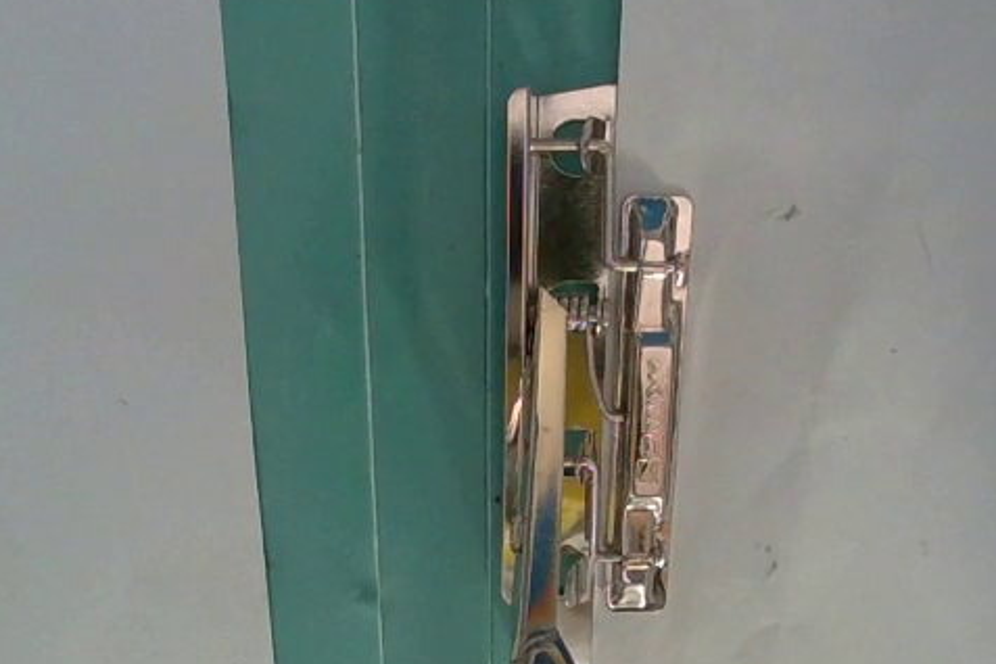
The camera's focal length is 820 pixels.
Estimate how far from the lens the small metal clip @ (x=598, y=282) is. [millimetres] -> 125 millimetres or so.
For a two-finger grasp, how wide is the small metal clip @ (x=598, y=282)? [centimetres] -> I'd say 2.7 centimetres.
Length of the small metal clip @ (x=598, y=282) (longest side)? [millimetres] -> It's about 83 millimetres long.
